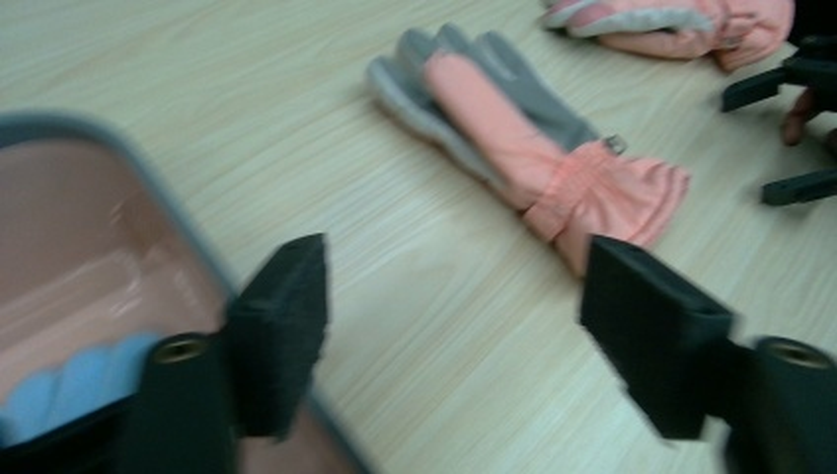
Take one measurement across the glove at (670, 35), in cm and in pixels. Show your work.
Actual size ~ 18.2 cm
Opposite edges: (577, 35), (786, 35)
Apparent size = 786 - 577 = 209 px
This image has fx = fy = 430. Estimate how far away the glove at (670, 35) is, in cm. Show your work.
Depth = focal length * actual size / apparent size = 430 * 18.2 / 209 = 37.4 cm
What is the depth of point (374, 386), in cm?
21.0
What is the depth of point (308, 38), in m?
0.319
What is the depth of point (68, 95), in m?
0.260
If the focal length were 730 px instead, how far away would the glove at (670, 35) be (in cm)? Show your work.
Depth = focal length * actual size / apparent size = 730 * 18.2 / 209 = 63.6 cm
